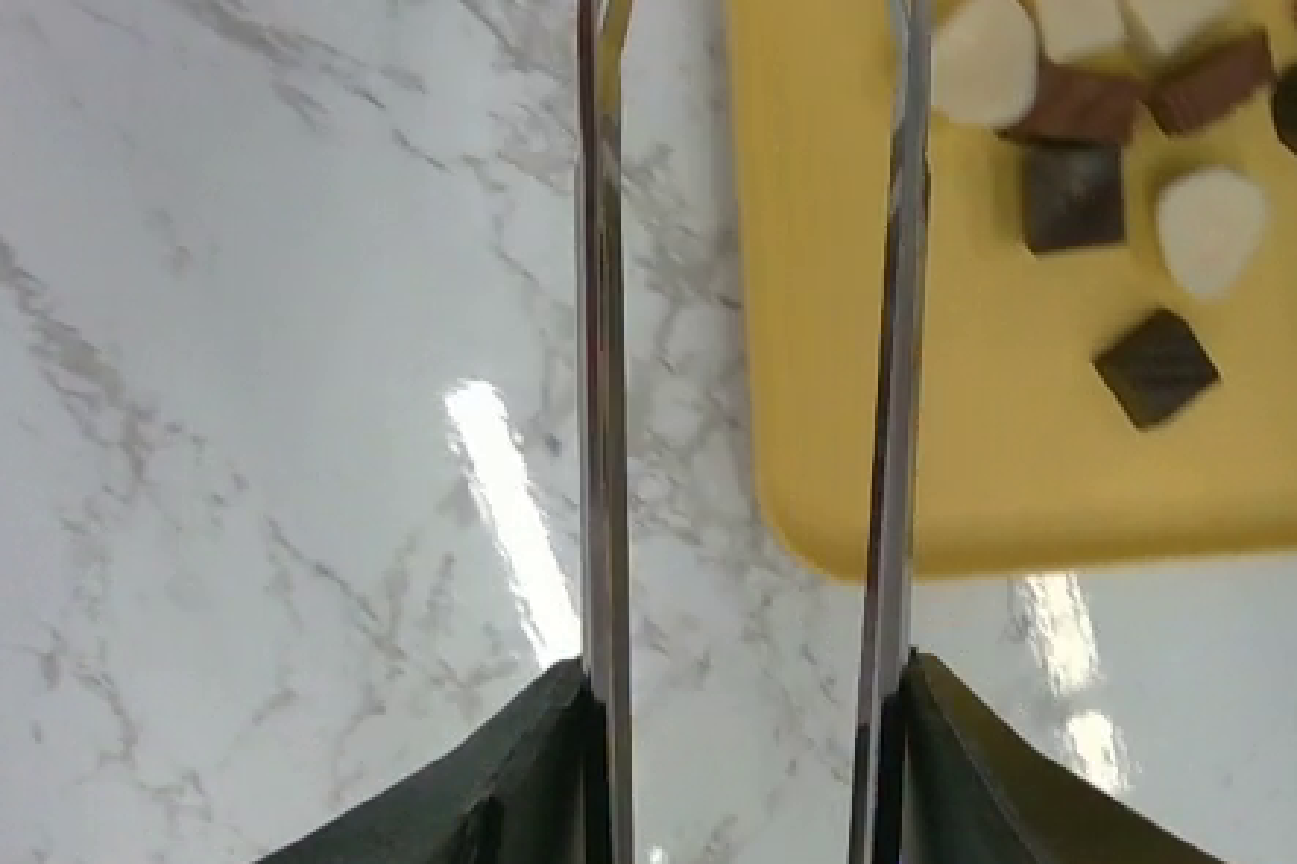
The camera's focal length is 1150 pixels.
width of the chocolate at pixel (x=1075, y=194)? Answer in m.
0.028 m.
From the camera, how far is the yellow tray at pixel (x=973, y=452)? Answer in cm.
34.4 cm.
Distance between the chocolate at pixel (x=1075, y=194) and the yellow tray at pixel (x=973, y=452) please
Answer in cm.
7.8 cm.
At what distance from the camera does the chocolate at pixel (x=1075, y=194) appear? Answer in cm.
31.2 cm.
